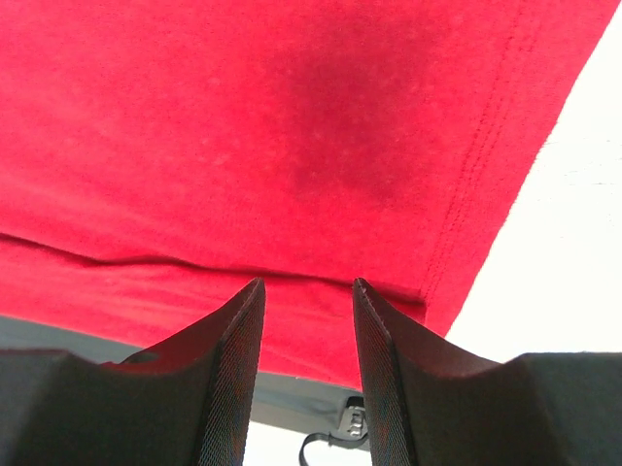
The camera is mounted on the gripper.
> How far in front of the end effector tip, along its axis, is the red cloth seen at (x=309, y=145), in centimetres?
4.5 centimetres.
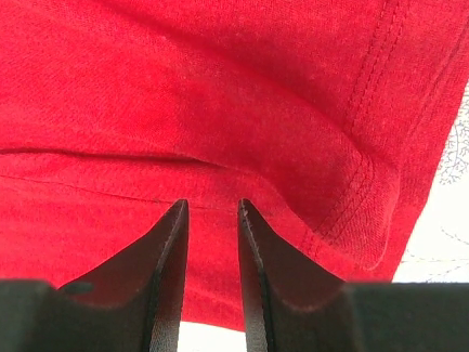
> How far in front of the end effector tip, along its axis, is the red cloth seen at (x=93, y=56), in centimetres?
5.7 centimetres.
